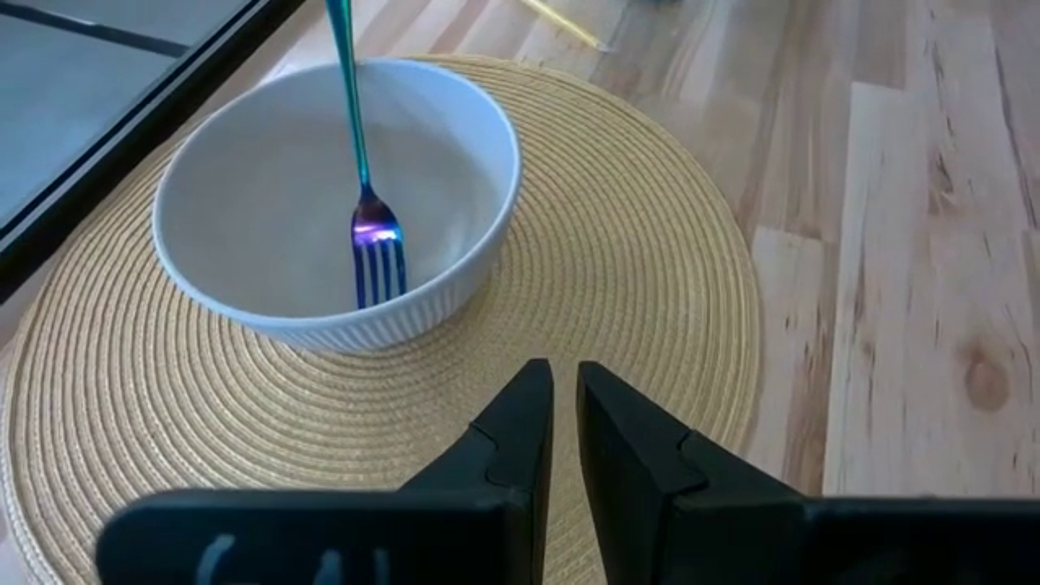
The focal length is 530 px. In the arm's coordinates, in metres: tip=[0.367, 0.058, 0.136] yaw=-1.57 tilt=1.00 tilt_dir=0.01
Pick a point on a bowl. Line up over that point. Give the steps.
Bowl: at (333, 195)
Spot straight below the gripper: (556, 535)
Gap right in the picture ≈ -0.111 m
Gap up in the picture ≈ 0.157 m
Picture right, in the arm's axes = (cos(yaw), sin(yaw)) = (cos(-1.57), sin(-1.57)) = (0.001, -1.000)
Picture up, in the arm's axes = (-sin(yaw), cos(yaw)) = (1.000, 0.001)
Move = gap right × picture right + gap up × picture up = -0.111 × (0.001, -1.000) + 0.157 × (1.000, 0.001) = (0.157, 0.111) m
Target = tip + move = (0.367, 0.058) + (0.157, 0.111) = (0.524, 0.169) m
Distance to move = √(0.157² + 0.111²) = 0.192 m
Lined up before moving (within 0.02 m)? 0.192 ≥ 0.02, so no
